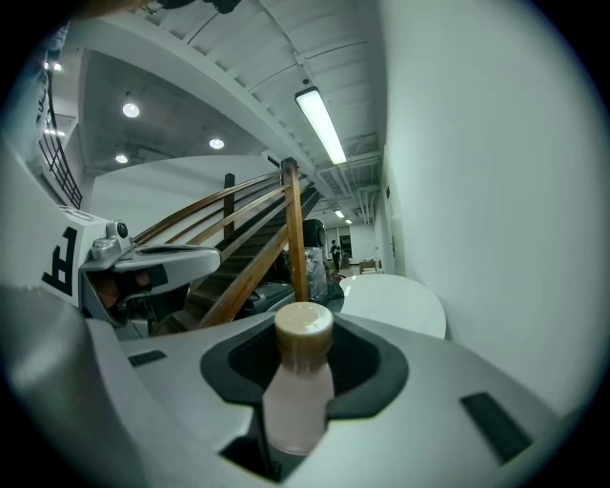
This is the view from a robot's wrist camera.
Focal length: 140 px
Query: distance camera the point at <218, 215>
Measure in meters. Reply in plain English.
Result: From the viewpoint of this photo, the point at <218, 215> is 1.791m away.
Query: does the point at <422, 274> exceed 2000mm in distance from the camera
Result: no
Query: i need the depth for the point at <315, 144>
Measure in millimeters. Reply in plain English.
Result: The camera is separated from the point at <315, 144> by 1461mm.
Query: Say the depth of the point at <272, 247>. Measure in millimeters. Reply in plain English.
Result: The estimated depth of the point at <272, 247> from the camera is 1221mm.
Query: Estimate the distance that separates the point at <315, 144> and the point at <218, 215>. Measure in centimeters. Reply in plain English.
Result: Taking depth into account, the point at <315, 144> and the point at <218, 215> are 154.5cm apart.
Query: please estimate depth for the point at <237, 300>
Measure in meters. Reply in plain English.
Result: From where the picture was taken, the point at <237, 300> is about 0.881m away.
